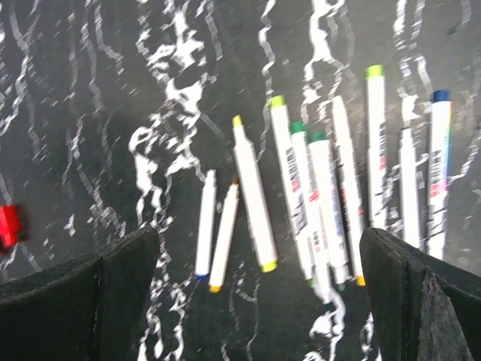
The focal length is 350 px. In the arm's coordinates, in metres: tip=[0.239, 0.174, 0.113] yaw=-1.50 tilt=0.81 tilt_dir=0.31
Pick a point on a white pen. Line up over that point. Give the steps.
White pen: pixel (245, 155)
Spot straight below the gripper: (295, 207)
Gap right in the image ≈ -0.036 m
Gap up in the image ≈ 0.035 m
Image right, in the arm's axes = (cos(yaw), sin(yaw)) = (cos(-1.50), sin(-1.50)) = (0.071, -0.997)
Image up, in the arm's axes = (-sin(yaw), cos(yaw)) = (0.997, 0.071)
Move = gap right × image right + gap up × image up = -0.036 × (0.071, -0.997) + 0.035 × (0.997, 0.071) = (0.032, 0.038) m
Goal = tip + move = (0.239, 0.174) + (0.032, 0.038) = (0.271, 0.212) m
Distance to move = √(0.032² + 0.038²) = 0.050 m
Lined up before the move (within 0.02 m)? 0.050 ≥ 0.02, so no
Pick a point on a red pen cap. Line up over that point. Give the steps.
Red pen cap: pixel (3, 213)
Spot straight below the gripper: (295, 207)
Gap right in the image ≈ -0.249 m
Gap up in the image ≈ -0.011 m
Image right, in the arm's axes = (cos(yaw), sin(yaw)) = (cos(-1.50), sin(-1.50)) = (0.071, -0.997)
Image up, in the arm's axes = (-sin(yaw), cos(yaw)) = (0.997, 0.071)
Move = gap right × image right + gap up × image up = -0.249 × (0.071, -0.997) + (-0.011) × (0.997, 0.071) = (-0.029, 0.247) m
Goal = tip + move = (0.239, 0.174) + (-0.029, 0.247) = (0.210, 0.421) m
Distance to move = √((-0.029)² + 0.247²) = 0.249 m
Lined up before the move (within 0.02 m)? 0.249 ≥ 0.02, so no
